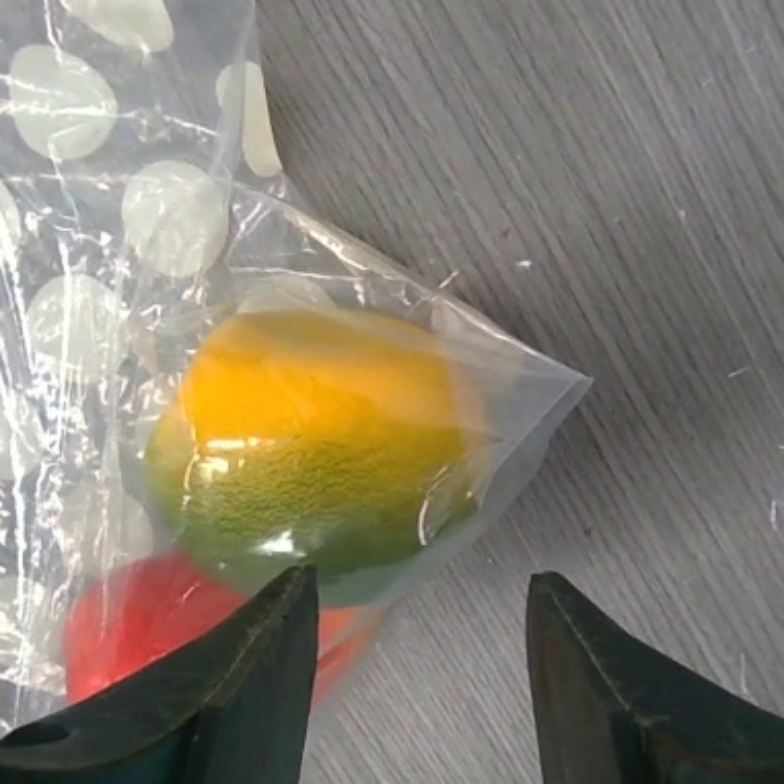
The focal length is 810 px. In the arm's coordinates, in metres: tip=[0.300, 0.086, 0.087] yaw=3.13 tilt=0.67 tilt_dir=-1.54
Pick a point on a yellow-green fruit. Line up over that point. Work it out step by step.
Yellow-green fruit: pixel (322, 449)
Spot straight below the gripper: (432, 558)
Offset right in the image ≈ -0.020 m
Offset up in the image ≈ 0.023 m
Image right, in the arm's axes = (cos(yaw), sin(yaw)) = (cos(3.13), sin(3.13)) = (-1.000, 0.012)
Image up, in the arm's axes = (-sin(yaw), cos(yaw)) = (-0.012, -1.000)
Move = offset right · image right + offset up · image up = -0.020 · (-1.000, 0.012) + 0.023 · (-0.012, -1.000) = (0.020, -0.023) m
Target = tip + move = (0.300, 0.086) + (0.020, -0.023) = (0.320, 0.063) m
Length of the move = √(0.020² + (-0.023)²) = 0.030 m
Lined up to begin with (within 0.02 m)? 0.030 ≥ 0.02, so no
